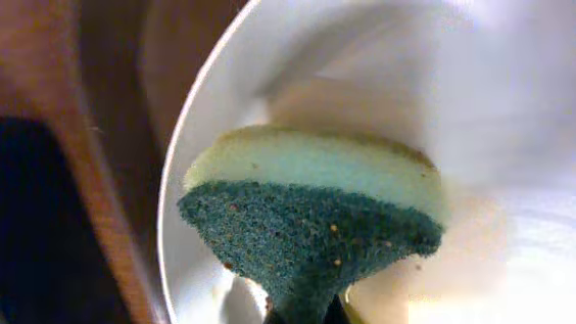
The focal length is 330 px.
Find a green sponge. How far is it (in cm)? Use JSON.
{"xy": [312, 204], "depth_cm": 6.5}
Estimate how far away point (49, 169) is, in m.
0.133
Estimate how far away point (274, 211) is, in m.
0.066
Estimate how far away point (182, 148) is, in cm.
9.3
